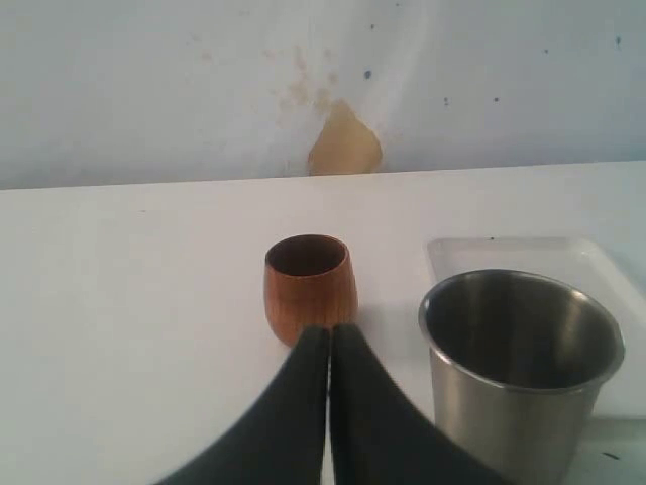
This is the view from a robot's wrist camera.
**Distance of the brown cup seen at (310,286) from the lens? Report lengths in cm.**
About 35.5 cm

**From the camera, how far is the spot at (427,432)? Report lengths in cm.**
About 7.3 cm

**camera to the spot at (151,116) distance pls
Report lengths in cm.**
About 68.3 cm

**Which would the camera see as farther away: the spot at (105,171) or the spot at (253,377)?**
The spot at (105,171)

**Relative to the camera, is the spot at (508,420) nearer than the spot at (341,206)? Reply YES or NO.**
YES

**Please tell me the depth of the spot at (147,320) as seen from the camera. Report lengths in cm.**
About 44.9 cm

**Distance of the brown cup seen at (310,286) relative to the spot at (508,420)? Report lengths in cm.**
About 15.7 cm

